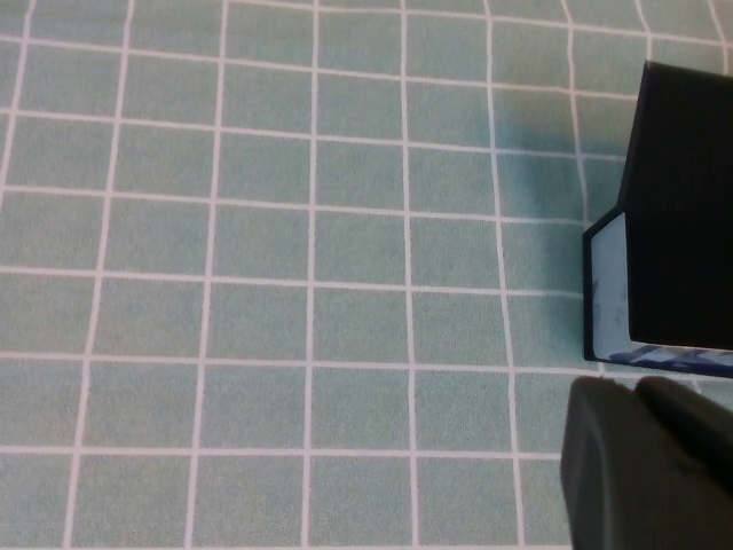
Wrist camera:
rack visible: no
pixel of the case: (687, 252)
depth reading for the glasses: not visible
Distance (the surface at (250, 437), the surface at (514, 533)): 125 millimetres
distance between the surface at (135, 146) and the surface at (235, 140): 49 millimetres
